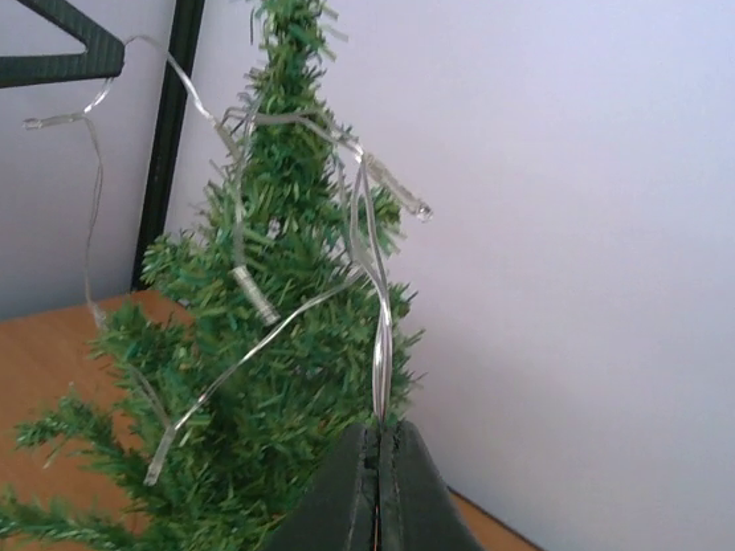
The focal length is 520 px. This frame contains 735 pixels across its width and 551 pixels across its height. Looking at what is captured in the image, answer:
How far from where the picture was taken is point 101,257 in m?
0.87

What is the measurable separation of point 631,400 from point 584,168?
0.851 feet

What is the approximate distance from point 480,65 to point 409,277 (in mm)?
269

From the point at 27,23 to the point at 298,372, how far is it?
64.0 centimetres

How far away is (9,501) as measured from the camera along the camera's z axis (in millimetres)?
313

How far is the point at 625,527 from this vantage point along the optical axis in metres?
0.59

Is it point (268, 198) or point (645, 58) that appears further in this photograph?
point (645, 58)

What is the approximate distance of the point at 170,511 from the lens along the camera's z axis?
32.0cm

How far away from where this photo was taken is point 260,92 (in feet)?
0.77

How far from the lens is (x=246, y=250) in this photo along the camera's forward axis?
248 millimetres

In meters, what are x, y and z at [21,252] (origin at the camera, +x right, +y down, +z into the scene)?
(-0.500, -0.034, 0.750)

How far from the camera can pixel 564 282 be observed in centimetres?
57.8

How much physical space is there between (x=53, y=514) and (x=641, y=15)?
631 mm

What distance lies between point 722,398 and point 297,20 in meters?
0.55

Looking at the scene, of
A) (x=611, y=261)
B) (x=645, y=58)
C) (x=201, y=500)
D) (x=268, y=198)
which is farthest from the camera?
(x=611, y=261)

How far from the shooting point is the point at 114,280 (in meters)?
0.91

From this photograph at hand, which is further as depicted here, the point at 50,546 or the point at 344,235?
the point at 50,546

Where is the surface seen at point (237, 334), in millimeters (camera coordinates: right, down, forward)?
(-61, 28, 246)

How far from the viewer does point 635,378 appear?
1.835 ft

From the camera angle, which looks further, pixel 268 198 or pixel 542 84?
pixel 542 84

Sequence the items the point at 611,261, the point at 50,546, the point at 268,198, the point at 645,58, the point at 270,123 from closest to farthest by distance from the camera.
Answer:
the point at 270,123 < the point at 268,198 < the point at 50,546 < the point at 645,58 < the point at 611,261

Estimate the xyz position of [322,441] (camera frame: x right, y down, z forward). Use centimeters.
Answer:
(-2.3, 8.4, 26.4)

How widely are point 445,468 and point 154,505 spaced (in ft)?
1.53
